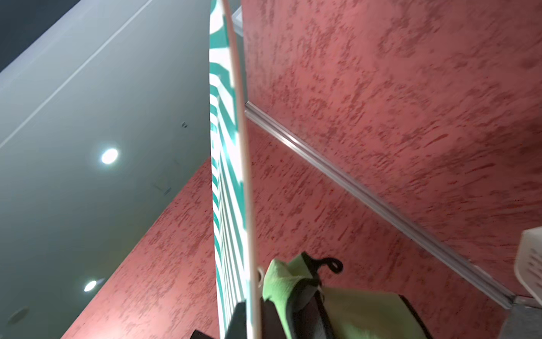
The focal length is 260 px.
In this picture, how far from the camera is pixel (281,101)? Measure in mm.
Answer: 762 mm.
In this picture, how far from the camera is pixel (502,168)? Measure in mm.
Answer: 475 mm.
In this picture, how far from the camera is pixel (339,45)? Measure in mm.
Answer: 473 mm.
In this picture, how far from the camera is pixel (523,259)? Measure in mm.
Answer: 457 mm.
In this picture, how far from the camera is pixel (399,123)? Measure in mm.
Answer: 539 mm.
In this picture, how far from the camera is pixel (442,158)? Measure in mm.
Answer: 540 mm.
